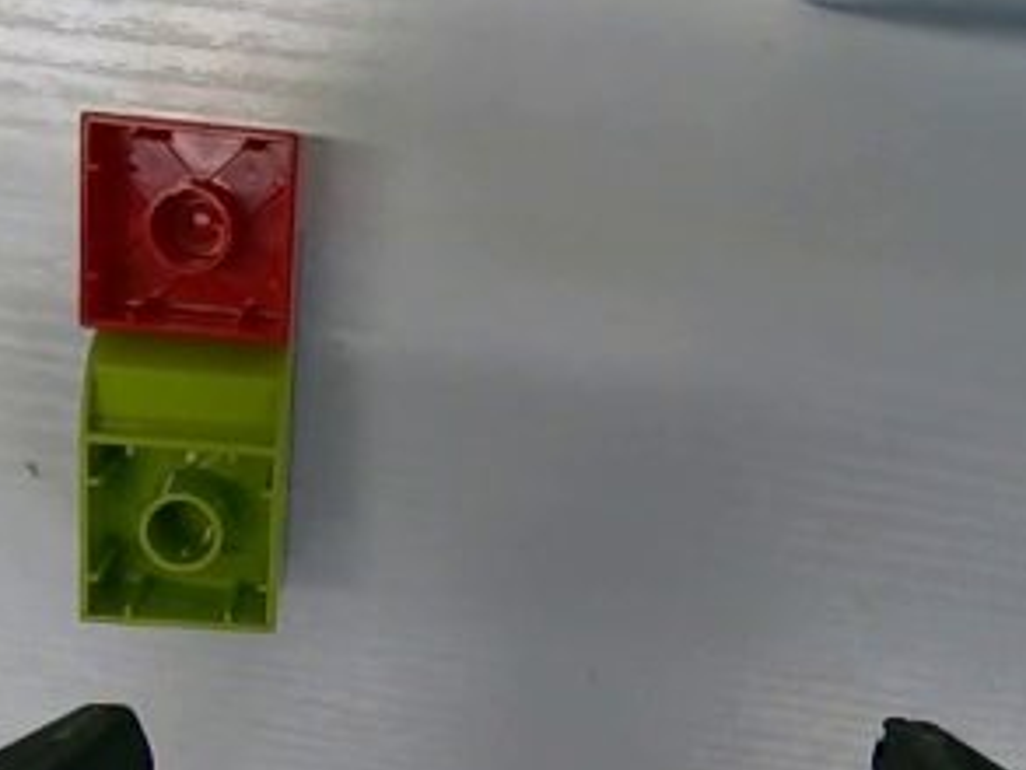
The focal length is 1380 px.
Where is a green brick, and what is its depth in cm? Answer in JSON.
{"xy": [183, 428], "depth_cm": 21.8}
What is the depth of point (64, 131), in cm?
22.9
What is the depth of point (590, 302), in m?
0.247
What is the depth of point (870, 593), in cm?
27.1
